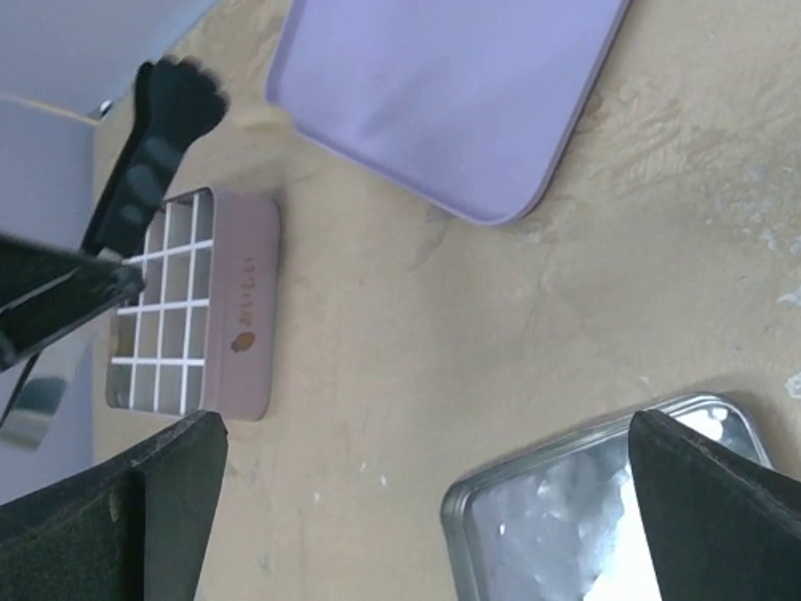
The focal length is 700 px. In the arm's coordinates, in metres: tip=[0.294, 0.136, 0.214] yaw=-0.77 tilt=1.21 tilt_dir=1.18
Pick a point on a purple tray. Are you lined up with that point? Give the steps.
Purple tray: pixel (442, 53)
Going straight down, the gripper lands at: (770, 441)
Gap right in the picture ≈ -0.176 m
Gap up in the picture ≈ 0.250 m
Picture right, in the arm's axes = (cos(yaw), sin(yaw)) = (cos(-0.77), sin(-0.77)) = (0.718, -0.696)
Picture up, in the arm's axes = (-sin(yaw), cos(yaw)) = (0.696, 0.718)
Move = gap right * picture right + gap up * picture up = -0.176 * (0.718, -0.696) + 0.250 * (0.696, 0.718) = (0.048, 0.302) m
Target = tip + move = (0.294, 0.136) + (0.048, 0.302) = (0.342, 0.438) m
Length of the move = sqrt(0.048^2 + 0.302^2) = 0.306 m
Lined up (within 0.02 m)? 0.306 >= 0.02, so no
